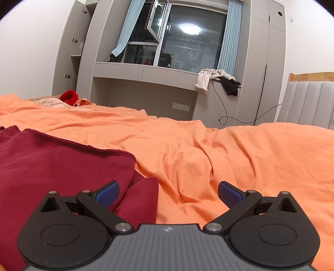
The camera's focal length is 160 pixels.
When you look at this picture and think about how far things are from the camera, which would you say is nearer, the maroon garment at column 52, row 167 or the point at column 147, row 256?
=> the point at column 147, row 256
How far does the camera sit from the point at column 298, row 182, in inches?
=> around 9.2 inches
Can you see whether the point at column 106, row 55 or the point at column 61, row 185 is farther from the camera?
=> the point at column 106, row 55
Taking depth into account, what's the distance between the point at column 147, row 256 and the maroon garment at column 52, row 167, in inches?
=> around 9.7 inches
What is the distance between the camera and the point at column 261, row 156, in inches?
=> around 12.6 inches
